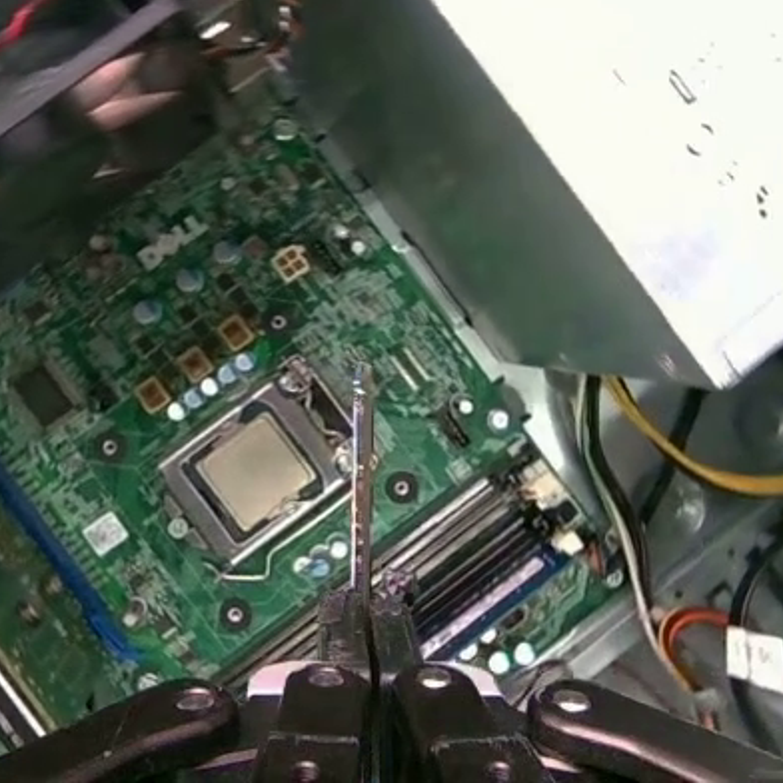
**Question:** Of left or right, which half of the picture contains the CPU socket?
**Answer:** Left.

**Question:** Should a person facing the camera turn right to look at the CPU socket?
**Answer:** Yes.

